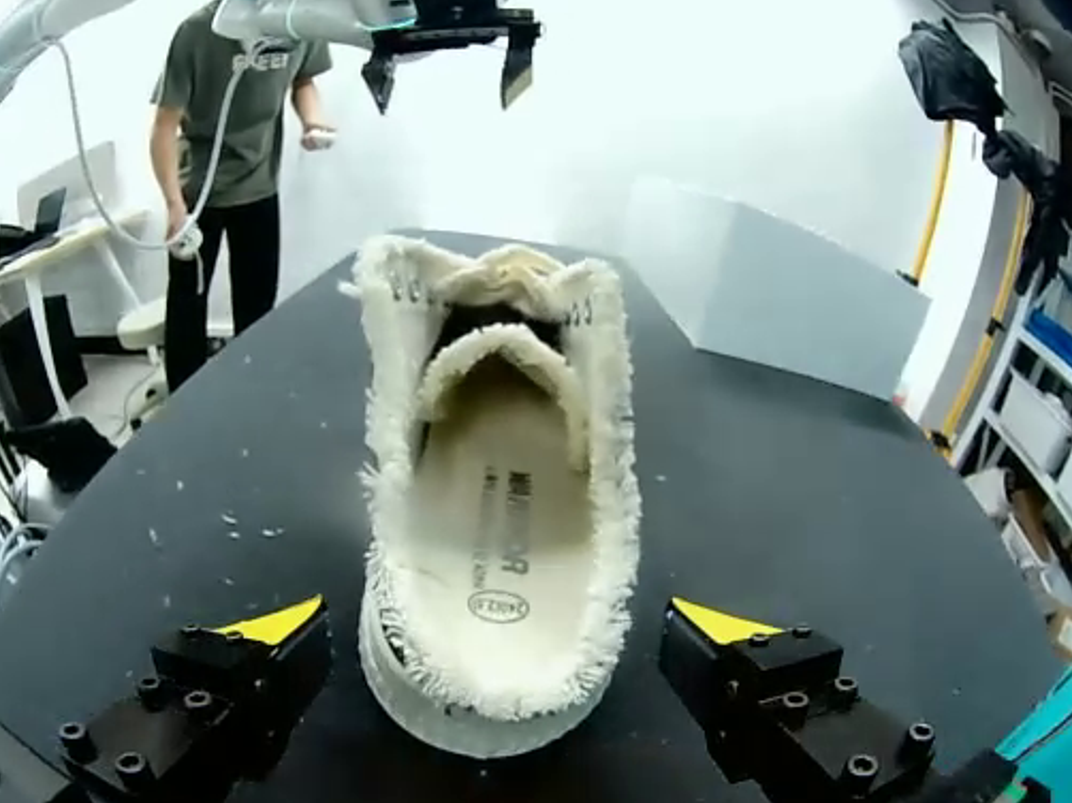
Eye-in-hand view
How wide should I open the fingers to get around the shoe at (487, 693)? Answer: Roughly 7.2 cm
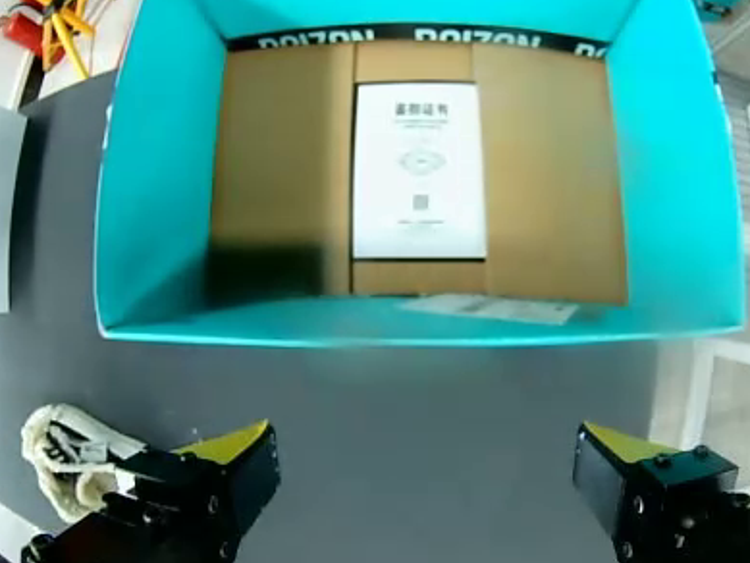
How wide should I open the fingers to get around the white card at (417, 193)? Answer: Roughly 11.3 cm
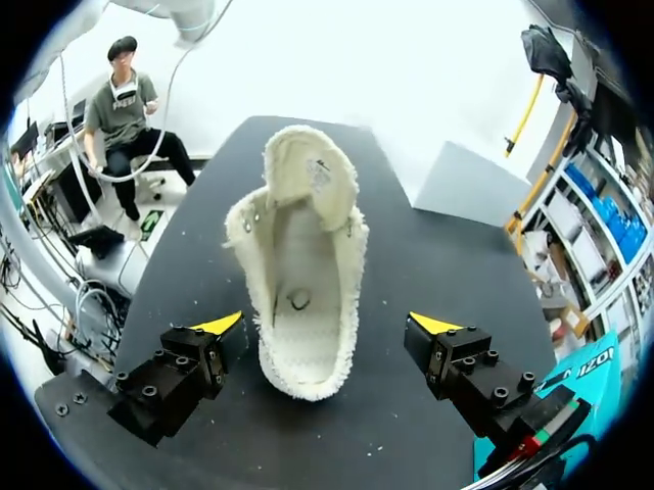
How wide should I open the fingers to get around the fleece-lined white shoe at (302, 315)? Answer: Roughly 8.7 cm
